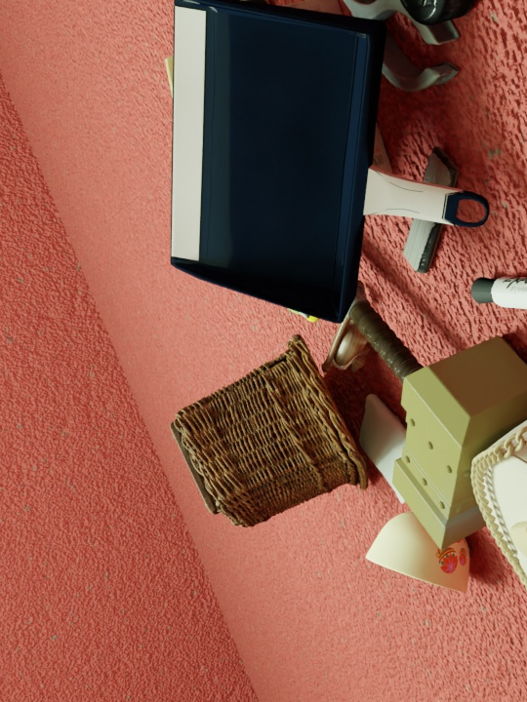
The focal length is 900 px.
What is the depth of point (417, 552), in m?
0.963
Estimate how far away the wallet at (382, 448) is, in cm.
104.8
